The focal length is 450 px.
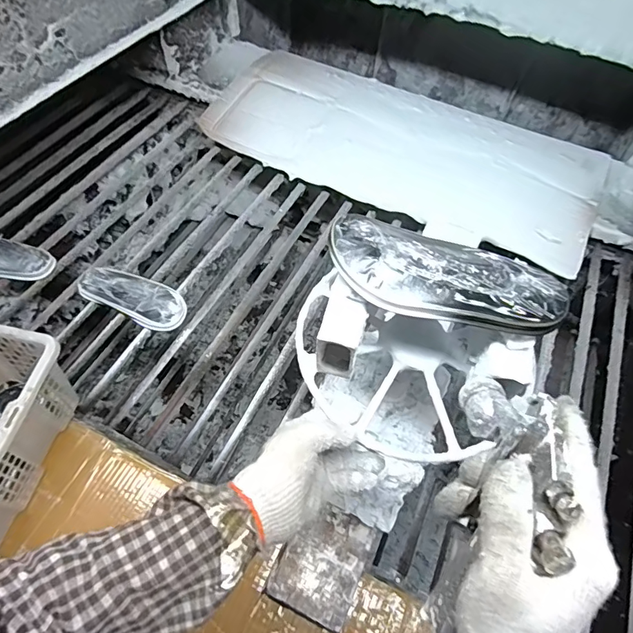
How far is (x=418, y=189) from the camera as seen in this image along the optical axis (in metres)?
1.032

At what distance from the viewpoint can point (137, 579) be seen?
352 millimetres

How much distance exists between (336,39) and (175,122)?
2.577 feet

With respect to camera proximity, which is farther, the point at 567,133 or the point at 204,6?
the point at 567,133

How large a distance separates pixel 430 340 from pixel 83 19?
3.282ft

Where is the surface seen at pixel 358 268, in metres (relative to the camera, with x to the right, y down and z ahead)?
(0.040, -0.047, 0.436)

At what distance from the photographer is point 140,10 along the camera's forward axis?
1065mm

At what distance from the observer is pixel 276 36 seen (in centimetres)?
167.1

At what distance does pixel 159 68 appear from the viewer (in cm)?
127.0

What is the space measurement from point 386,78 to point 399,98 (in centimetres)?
53.0

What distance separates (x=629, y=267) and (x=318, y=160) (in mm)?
776

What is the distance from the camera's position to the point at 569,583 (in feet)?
0.763

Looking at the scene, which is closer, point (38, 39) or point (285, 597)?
point (285, 597)

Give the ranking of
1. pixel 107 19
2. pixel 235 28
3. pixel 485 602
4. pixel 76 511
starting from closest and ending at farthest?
pixel 485 602 < pixel 76 511 < pixel 107 19 < pixel 235 28

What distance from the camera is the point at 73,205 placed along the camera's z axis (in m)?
1.074

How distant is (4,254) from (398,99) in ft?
3.402

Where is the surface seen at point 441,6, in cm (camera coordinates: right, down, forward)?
(30.1, -75.0, 108.2)

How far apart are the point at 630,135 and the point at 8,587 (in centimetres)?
180.1

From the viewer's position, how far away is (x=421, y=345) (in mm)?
513

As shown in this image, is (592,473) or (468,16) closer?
(592,473)

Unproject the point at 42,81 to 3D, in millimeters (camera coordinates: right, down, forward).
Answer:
(-563, -484, 922)

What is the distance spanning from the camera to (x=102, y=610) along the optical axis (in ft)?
1.108

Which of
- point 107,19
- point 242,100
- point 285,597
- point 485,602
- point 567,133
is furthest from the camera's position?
point 567,133
